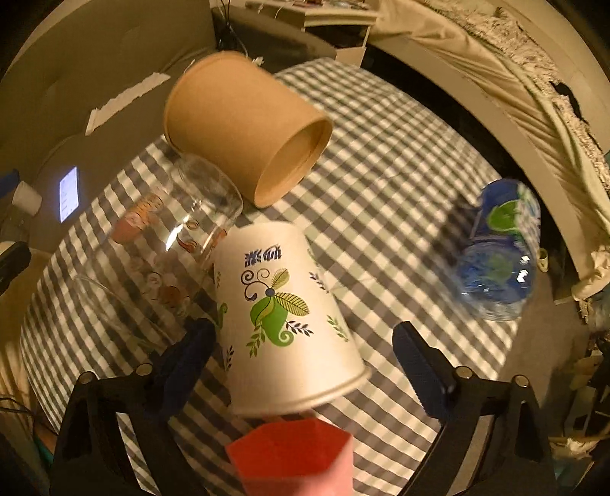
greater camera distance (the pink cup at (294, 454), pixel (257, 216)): pixel (257, 216)
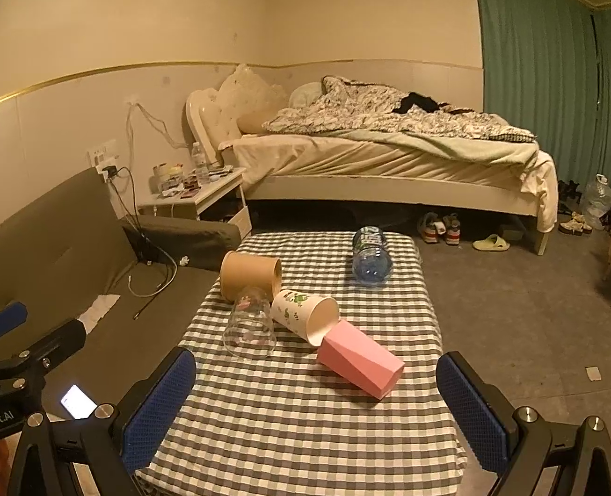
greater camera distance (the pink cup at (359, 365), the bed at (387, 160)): bed
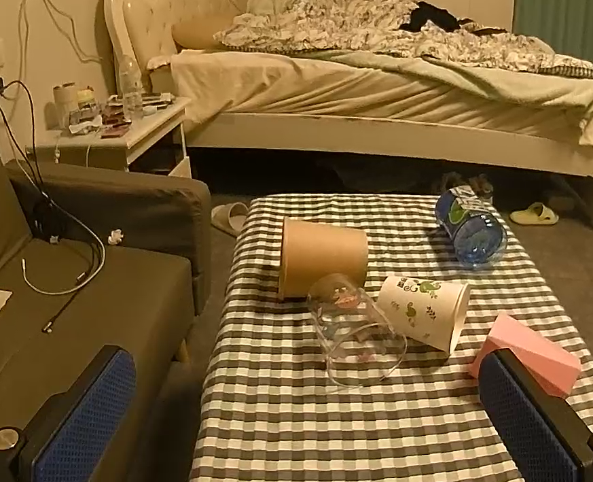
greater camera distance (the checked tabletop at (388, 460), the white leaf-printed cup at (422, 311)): white leaf-printed cup
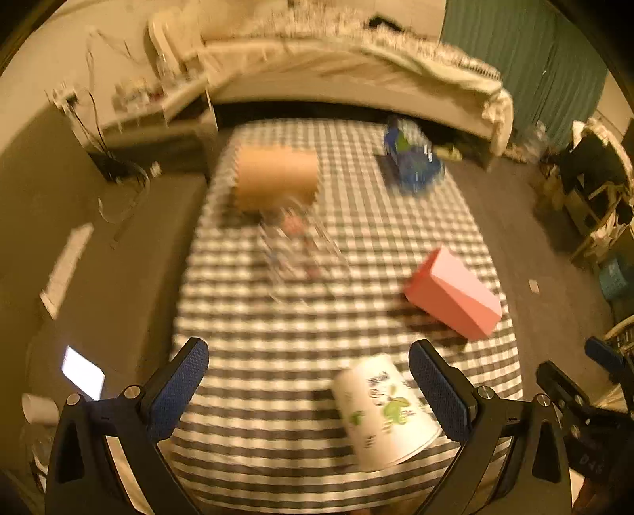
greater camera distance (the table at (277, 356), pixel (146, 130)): pixel (146, 130)
